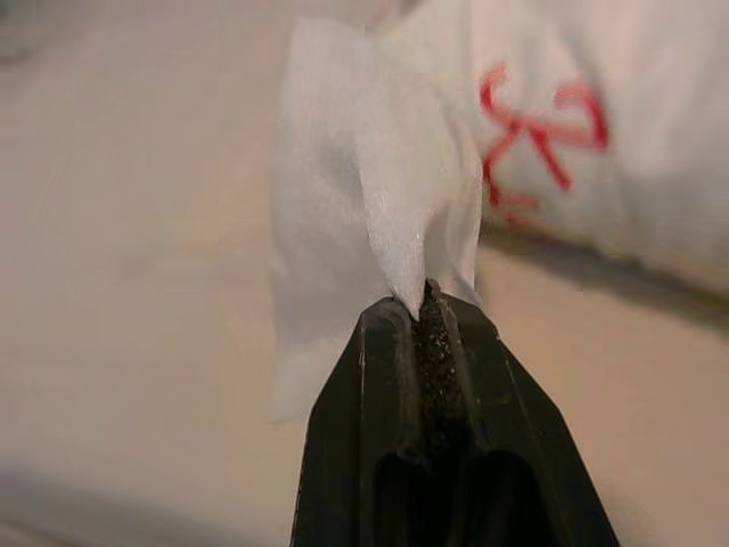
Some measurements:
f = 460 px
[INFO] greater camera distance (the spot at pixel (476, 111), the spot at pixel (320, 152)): The spot at pixel (476, 111)
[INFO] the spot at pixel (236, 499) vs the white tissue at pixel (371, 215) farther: The spot at pixel (236, 499)
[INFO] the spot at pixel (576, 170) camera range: 14.0 cm
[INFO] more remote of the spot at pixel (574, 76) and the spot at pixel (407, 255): The spot at pixel (574, 76)
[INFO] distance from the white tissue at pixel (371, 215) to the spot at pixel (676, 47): 9.7 cm
